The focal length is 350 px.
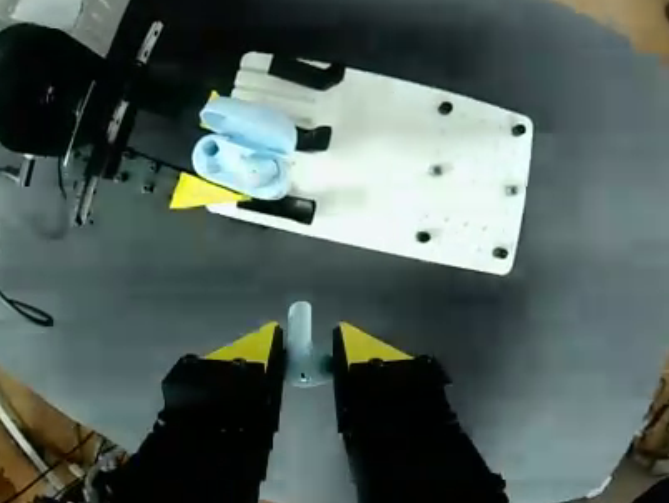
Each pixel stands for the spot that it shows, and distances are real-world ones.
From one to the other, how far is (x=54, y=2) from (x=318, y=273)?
0.53 meters

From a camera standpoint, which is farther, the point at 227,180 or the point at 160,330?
the point at 160,330

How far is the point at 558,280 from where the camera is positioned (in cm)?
32.3

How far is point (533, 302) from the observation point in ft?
1.07

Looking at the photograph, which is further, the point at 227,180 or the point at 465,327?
the point at 465,327

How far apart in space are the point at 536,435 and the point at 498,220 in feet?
0.93

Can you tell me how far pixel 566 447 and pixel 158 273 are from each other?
0.55 metres

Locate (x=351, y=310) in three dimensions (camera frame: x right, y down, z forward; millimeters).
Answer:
(16, 55, 324)

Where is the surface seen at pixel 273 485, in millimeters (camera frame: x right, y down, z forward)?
(-67, 281, 347)

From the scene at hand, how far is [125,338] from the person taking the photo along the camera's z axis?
12.92 inches

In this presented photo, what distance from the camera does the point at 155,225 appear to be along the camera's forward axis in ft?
1.03

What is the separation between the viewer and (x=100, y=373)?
33.4 cm

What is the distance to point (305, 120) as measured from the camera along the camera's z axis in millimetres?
300

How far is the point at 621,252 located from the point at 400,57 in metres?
0.35

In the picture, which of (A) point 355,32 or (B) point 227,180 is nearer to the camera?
(B) point 227,180

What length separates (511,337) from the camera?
32.8cm

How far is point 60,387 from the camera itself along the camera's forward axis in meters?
0.34
